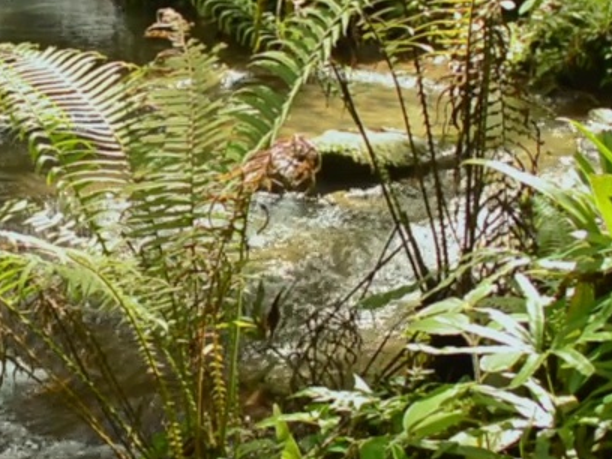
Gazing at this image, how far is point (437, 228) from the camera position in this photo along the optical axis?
4.09m

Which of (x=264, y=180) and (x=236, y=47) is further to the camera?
(x=236, y=47)

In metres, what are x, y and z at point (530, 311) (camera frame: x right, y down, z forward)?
(0.39, 0.14, 2.65)

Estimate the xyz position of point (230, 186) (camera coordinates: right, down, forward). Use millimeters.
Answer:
(-169, -95, 3163)

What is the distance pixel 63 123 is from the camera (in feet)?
10.7

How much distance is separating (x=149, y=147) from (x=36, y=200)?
274cm

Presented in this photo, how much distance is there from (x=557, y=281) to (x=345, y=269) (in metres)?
2.63

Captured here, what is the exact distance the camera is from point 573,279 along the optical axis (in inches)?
109

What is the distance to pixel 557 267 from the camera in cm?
276

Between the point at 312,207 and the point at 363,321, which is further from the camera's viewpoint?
the point at 312,207

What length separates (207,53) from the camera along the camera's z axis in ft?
12.4

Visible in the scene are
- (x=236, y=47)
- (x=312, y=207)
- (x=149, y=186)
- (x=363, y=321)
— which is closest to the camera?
(x=149, y=186)

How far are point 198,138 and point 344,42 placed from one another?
218 inches

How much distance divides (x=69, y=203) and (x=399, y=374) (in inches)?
35.8

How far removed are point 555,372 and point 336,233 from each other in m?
3.13

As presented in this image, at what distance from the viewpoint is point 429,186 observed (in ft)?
20.7

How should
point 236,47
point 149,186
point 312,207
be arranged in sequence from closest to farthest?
point 149,186 < point 312,207 < point 236,47

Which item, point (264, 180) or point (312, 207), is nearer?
point (264, 180)

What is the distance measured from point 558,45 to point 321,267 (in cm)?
257

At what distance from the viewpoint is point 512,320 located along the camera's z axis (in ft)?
8.72

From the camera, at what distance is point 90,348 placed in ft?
10.8

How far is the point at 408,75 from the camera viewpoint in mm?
8367

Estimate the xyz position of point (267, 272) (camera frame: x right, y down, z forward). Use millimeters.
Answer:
(-145, 158, 5298)
